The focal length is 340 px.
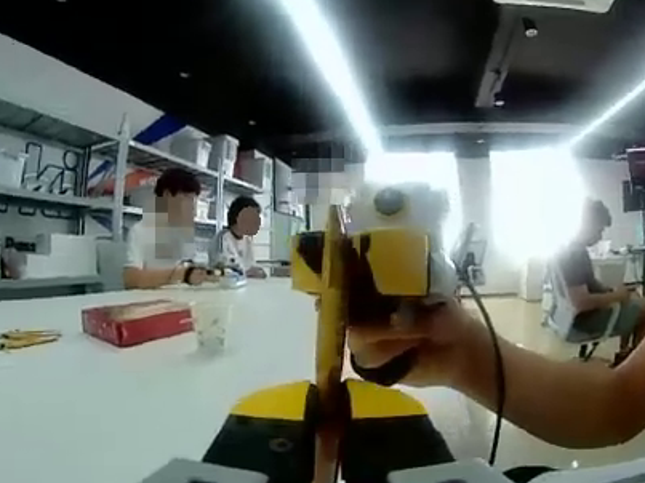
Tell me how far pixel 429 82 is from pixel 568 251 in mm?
2712

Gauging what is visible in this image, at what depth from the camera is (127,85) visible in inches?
116.81

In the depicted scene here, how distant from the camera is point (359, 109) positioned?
4068 mm

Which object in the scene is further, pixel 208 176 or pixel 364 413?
pixel 208 176

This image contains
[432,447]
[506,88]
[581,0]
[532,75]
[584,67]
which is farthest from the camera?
[506,88]

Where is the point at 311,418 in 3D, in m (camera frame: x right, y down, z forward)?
(-0.004, 0.052, 0.091)

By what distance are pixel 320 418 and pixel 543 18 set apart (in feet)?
10.75

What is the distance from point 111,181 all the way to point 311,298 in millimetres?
2451

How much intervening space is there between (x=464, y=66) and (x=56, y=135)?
13.078ft

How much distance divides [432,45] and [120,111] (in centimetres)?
325.7

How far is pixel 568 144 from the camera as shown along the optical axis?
13.717 feet

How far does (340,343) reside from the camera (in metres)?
0.11

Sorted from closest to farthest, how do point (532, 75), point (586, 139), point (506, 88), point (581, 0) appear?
point (581, 0), point (532, 75), point (506, 88), point (586, 139)

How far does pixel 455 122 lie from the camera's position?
4422 mm

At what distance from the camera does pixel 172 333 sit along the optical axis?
62.6 centimetres

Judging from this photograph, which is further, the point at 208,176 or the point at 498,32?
the point at 208,176

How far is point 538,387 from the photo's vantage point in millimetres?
227

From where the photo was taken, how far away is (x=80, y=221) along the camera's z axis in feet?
8.07

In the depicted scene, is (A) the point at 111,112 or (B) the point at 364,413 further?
(A) the point at 111,112

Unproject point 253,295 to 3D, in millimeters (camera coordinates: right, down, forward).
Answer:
(-281, 218, 1347)

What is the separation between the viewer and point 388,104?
423.1 cm

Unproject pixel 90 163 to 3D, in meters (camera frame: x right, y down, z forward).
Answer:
(-2.197, -0.697, 2.577)

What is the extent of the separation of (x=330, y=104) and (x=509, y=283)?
364.0 centimetres
